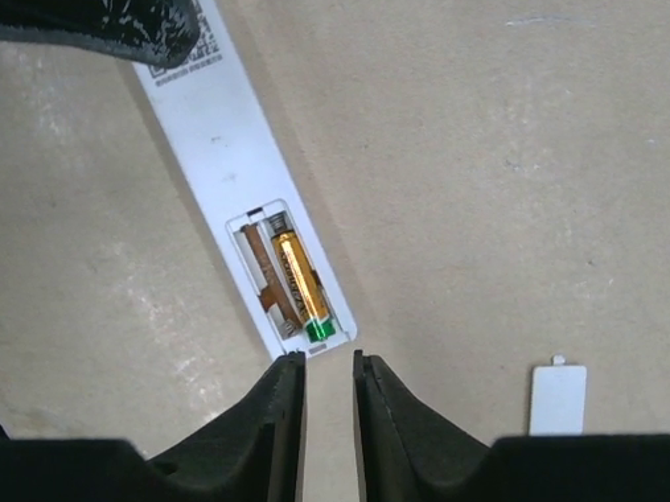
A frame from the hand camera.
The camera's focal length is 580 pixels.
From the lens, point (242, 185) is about 8 inches away.
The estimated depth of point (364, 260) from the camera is 9 inches.
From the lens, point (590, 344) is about 10 inches away.
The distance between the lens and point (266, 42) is 9 inches.
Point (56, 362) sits 9 inches from the camera.
